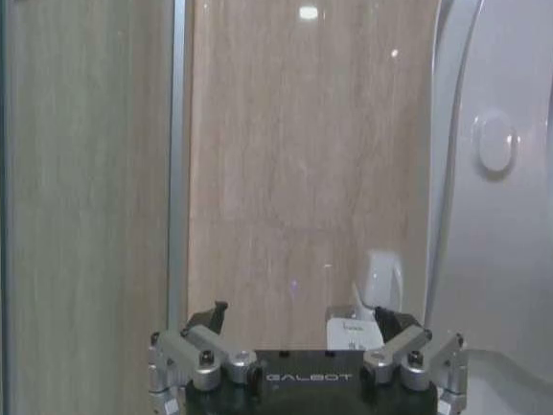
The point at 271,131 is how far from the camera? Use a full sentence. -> The point at 271,131 is at a depth of 27 inches.
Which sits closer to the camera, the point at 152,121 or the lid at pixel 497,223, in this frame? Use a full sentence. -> The point at 152,121 and the lid at pixel 497,223 differ in depth, and the closer of them is the lid at pixel 497,223.
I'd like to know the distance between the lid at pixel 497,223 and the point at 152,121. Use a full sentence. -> The actual distance between the lid at pixel 497,223 and the point at 152,121 is close to 24 inches.
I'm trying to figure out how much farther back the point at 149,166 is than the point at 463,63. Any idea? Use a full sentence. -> The point at 149,166 is farther from the camera than the point at 463,63 by 12 inches.
